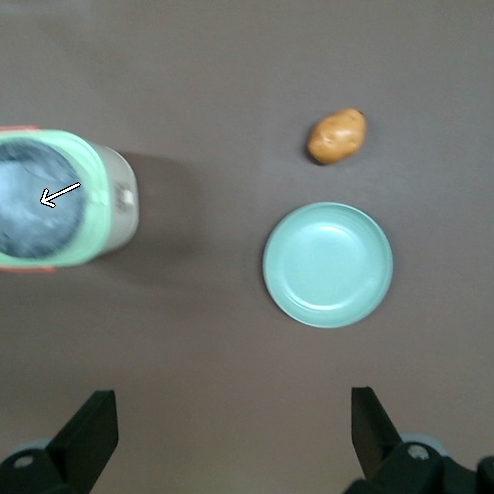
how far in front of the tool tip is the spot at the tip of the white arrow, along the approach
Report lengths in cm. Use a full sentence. For the fingertips to be even with the spot at the tip of the white arrow, the arm must advance 30.9 cm.
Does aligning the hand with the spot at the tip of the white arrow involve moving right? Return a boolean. false
